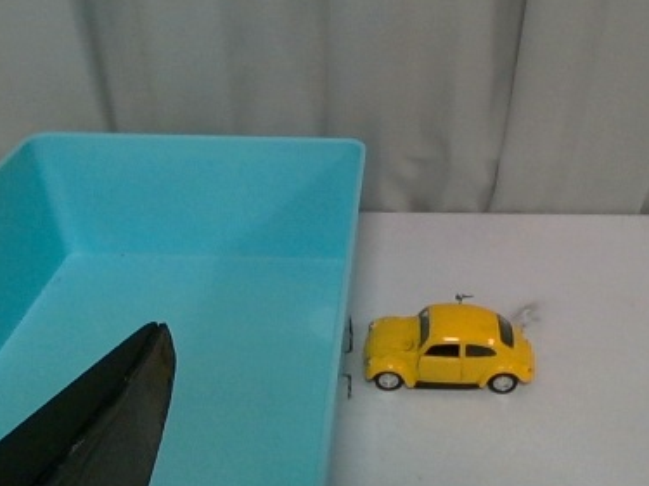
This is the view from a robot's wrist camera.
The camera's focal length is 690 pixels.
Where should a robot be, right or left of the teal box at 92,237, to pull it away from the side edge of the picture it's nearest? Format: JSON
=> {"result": "right"}
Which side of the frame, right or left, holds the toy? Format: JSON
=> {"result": "right"}
